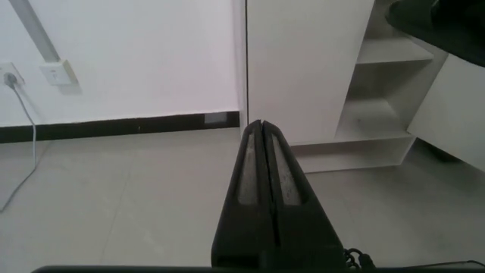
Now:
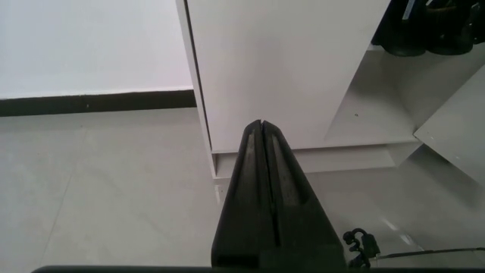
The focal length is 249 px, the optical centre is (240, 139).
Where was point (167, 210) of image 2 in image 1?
[211, 203]
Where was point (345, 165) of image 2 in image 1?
[356, 166]
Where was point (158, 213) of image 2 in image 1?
[203, 205]
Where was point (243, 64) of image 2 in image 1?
[280, 70]
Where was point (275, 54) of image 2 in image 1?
[301, 63]
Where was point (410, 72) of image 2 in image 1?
[395, 86]
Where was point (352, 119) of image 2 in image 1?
[356, 122]
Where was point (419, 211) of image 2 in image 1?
[423, 198]
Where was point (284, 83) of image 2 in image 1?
[307, 84]
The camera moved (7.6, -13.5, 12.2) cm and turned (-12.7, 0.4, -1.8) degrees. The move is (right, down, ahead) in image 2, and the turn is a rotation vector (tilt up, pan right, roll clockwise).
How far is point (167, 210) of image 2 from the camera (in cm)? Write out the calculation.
Match in image 1: (211, 203)
Lens distortion: small
With the camera's turn undone = (211, 203) rotated by (12.7, -0.4, 1.8) degrees = (209, 146)
Disparity in y = 146 - 210 = -64 px
Pixels from centre = 146 - 139 = 7 px
Depth = (focal length · move down - pixels from centre · move ahead) / disparity = (249 · (-13.5) - 7 · 12.2) / (-64) = (-3361.5 - 85.4) / (-64) = -3446.9 / (-64) = 53.9 cm
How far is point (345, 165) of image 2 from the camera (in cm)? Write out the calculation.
Match in image 1: (356, 166)
Lens distortion: small
With the camera's turn undone = (356, 166) rotated by (12.7, -0.4, 1.8) degrees = (354, 114)
Disparity in y = 114 - 165 = -51 px
Pixels from centre = 114 - 139 = -25 px
Depth = (focal length · move down - pixels from centre · move ahead) / disparity = (249 · (-13.5) - (-25) · 12.2) / (-51) = (-3361.5 - (-305)) / (-51) = -3056.5 / (-51) = 59.9 cm
